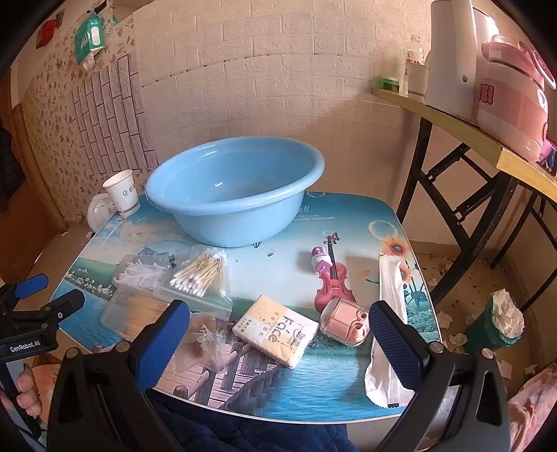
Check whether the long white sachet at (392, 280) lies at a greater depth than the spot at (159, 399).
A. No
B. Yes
B. Yes
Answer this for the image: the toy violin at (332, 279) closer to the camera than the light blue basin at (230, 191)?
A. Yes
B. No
A. Yes
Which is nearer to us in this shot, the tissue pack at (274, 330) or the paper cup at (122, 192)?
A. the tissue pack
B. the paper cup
A. the tissue pack
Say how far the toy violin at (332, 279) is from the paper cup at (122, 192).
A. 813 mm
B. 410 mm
B. 410 mm
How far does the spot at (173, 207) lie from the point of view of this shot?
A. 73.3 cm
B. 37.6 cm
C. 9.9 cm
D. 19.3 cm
D. 19.3 cm
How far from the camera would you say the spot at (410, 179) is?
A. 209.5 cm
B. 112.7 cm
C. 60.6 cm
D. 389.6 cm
C. 60.6 cm
